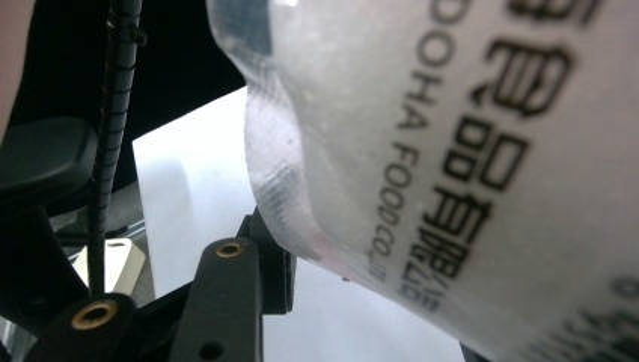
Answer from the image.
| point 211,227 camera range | 26.2 cm. |
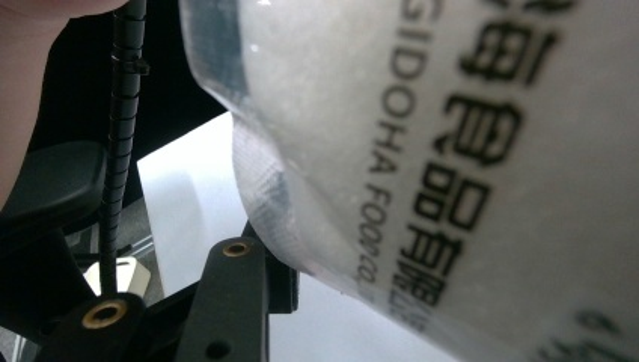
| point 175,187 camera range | 33.3 cm. |
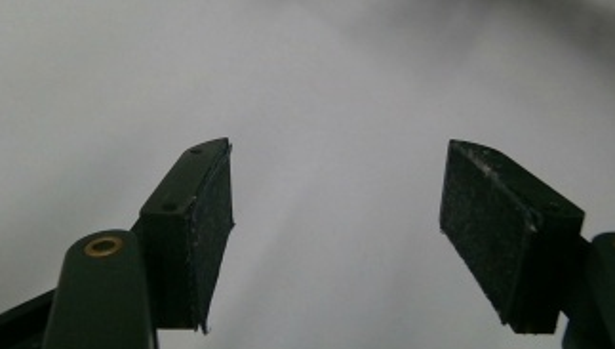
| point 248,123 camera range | 21.0 cm. |
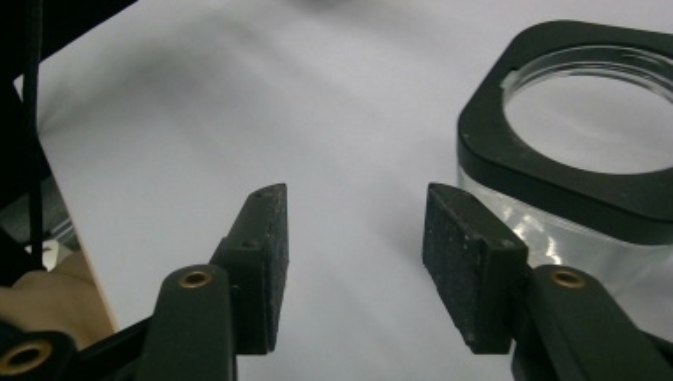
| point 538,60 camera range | 13.8 cm. |
